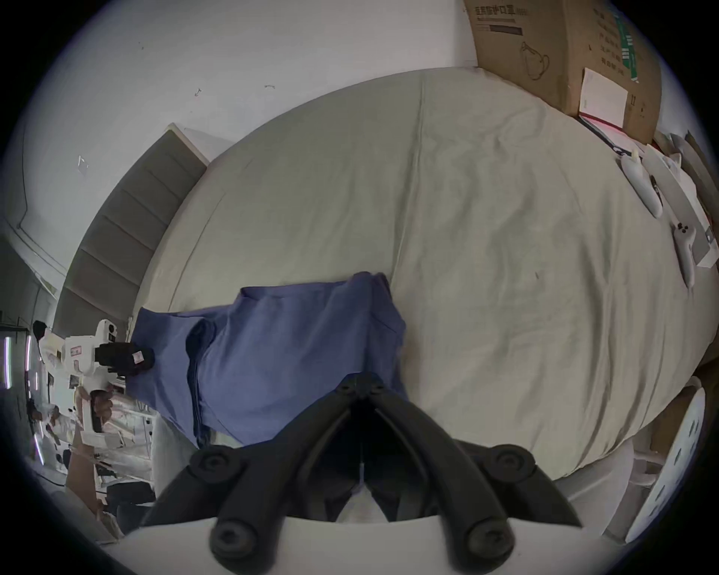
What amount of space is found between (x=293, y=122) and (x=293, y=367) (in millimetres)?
766

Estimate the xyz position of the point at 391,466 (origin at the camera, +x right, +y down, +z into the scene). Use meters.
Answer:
(0.012, 0.071, 0.064)

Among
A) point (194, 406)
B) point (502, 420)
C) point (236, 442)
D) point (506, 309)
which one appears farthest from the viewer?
point (194, 406)

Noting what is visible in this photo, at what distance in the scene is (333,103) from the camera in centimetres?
53.0

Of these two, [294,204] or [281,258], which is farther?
[294,204]

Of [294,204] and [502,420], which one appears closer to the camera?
[502,420]

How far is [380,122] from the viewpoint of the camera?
1.126 feet

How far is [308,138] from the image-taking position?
41.8cm

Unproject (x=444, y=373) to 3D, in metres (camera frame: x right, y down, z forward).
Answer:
(0.064, 0.065, 0.145)

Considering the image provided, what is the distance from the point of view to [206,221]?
43.4cm

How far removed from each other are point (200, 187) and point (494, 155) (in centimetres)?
100.2

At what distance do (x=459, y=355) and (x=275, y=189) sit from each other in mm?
389

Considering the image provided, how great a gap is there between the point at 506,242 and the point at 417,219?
0.094m

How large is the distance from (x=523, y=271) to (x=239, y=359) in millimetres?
297

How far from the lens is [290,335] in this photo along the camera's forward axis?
18.8 cm

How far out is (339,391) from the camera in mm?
85

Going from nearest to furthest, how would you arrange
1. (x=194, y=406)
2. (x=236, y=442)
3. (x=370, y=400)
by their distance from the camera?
(x=370, y=400) → (x=236, y=442) → (x=194, y=406)

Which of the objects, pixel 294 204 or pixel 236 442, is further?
pixel 294 204

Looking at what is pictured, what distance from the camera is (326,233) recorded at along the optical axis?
248 millimetres

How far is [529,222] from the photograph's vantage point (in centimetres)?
16.7

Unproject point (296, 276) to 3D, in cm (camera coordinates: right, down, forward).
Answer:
(-7.2, -1.4, 23.6)

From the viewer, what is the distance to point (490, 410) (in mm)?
121

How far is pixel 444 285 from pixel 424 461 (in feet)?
0.484
